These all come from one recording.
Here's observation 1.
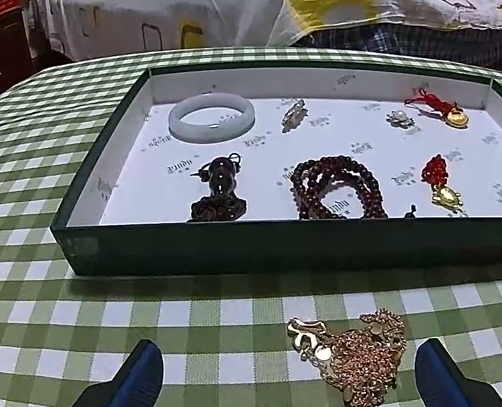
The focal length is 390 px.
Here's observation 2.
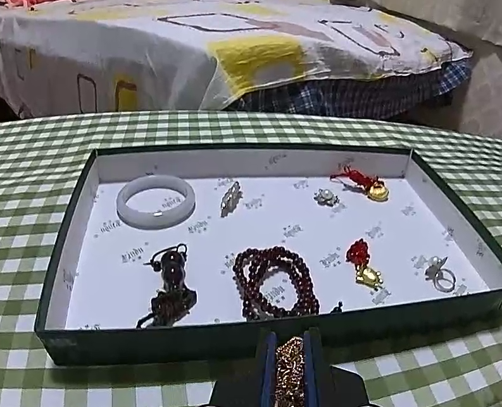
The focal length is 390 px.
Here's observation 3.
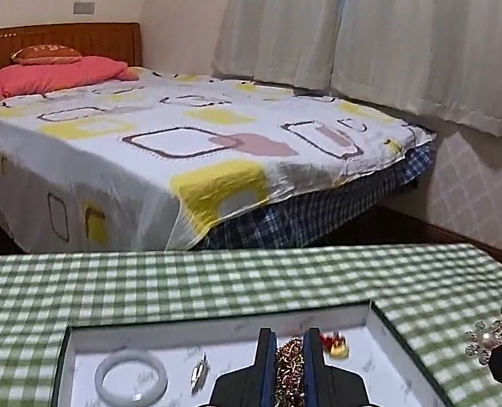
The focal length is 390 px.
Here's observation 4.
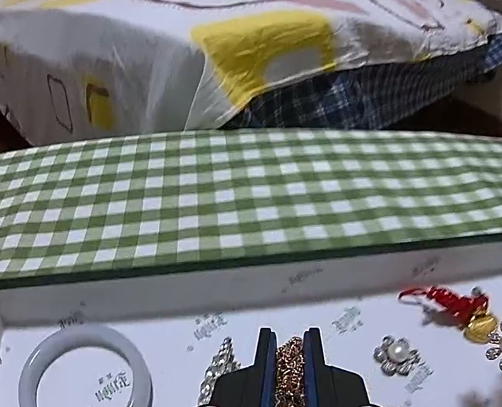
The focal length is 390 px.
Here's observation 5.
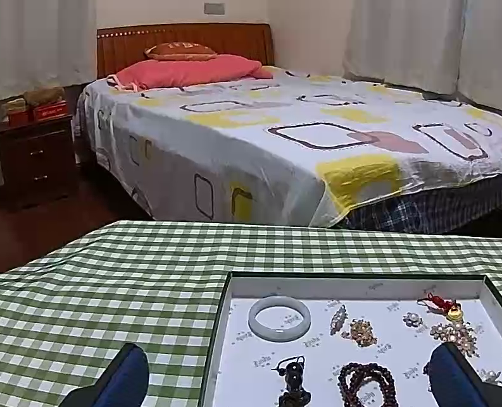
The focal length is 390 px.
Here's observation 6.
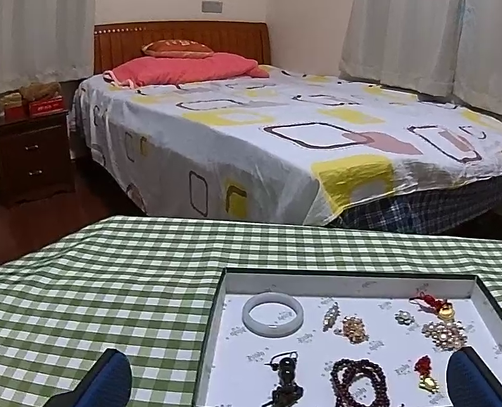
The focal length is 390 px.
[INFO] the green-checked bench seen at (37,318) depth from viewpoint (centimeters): 41.4
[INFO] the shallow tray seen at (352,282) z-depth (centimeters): 45.7
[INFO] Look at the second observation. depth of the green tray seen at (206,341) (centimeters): 20.1
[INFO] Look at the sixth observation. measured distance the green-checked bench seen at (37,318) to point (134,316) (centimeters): 12.8
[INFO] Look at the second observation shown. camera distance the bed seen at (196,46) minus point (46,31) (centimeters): -36.1
